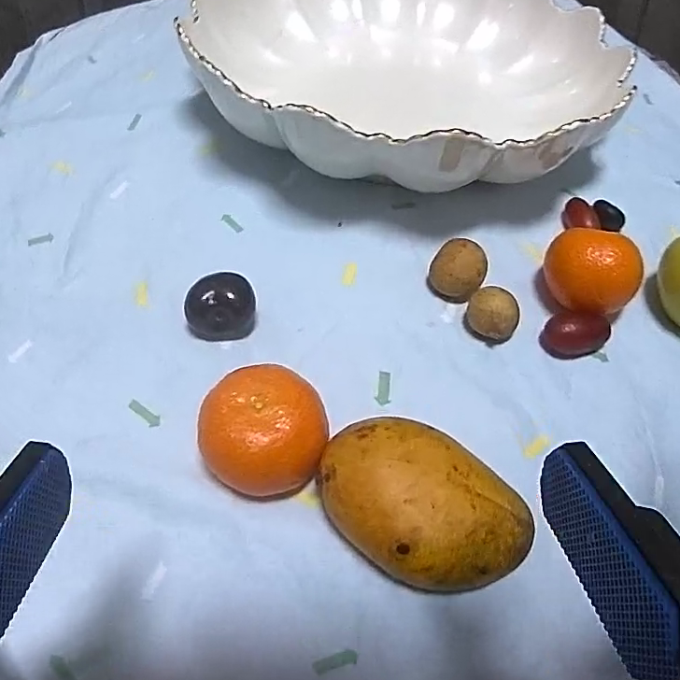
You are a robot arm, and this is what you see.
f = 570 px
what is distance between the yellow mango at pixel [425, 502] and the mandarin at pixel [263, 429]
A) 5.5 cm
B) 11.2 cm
A
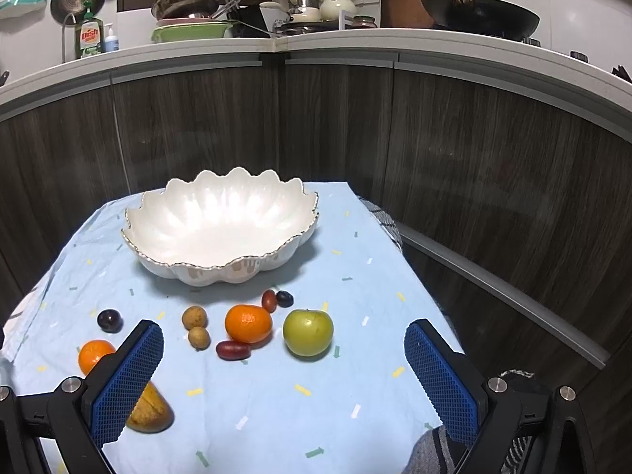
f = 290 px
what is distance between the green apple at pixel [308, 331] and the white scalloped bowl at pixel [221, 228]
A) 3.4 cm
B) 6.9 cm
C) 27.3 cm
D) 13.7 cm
C
